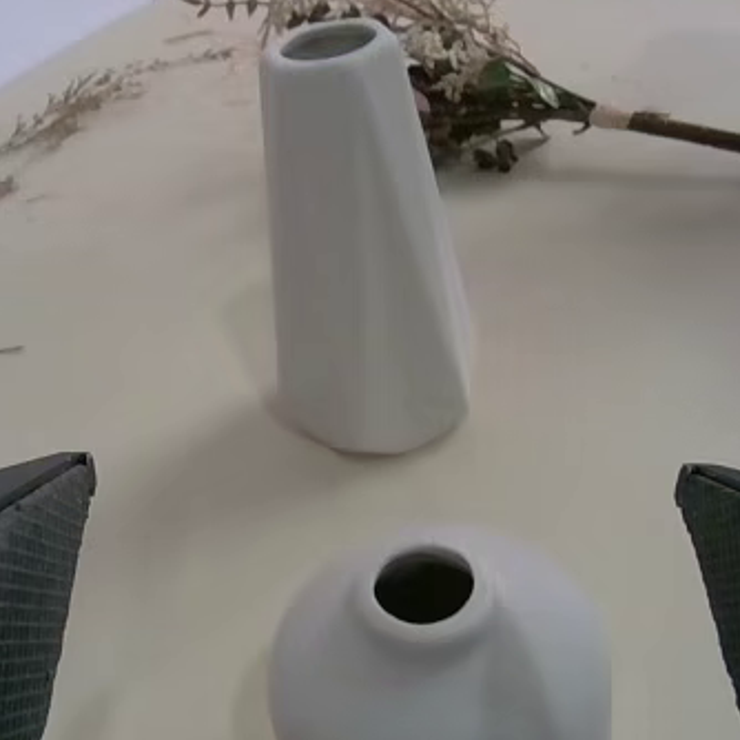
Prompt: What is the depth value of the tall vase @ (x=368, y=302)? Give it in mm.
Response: 278

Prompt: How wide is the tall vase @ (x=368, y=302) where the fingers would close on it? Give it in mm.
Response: 56

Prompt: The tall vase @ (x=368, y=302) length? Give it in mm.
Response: 138

